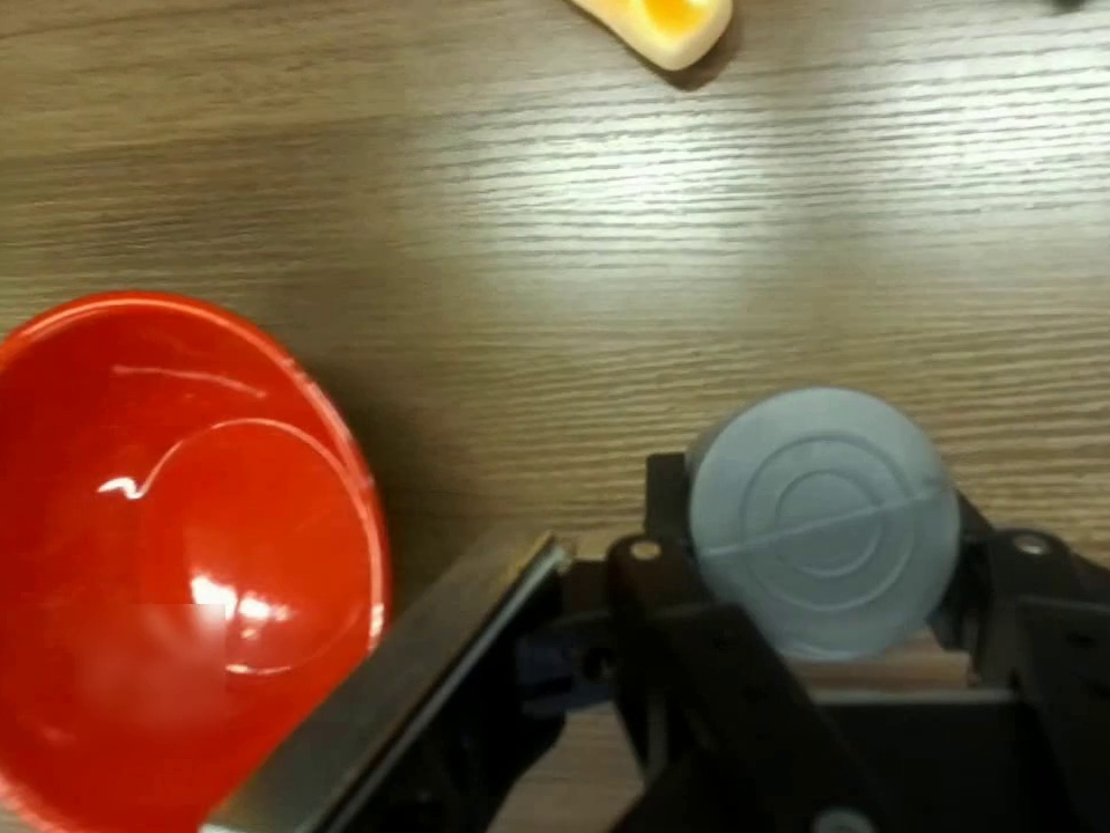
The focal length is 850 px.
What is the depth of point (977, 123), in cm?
23.5
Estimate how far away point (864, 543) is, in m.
0.134
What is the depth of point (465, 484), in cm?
27.0
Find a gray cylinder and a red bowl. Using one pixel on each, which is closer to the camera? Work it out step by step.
Gray cylinder: pixel (826, 521), depth ≈ 13.5 cm
Red bowl: pixel (147, 496), depth ≈ 29.2 cm
Comparison: 13.5 < 29.2
Answer: gray cylinder
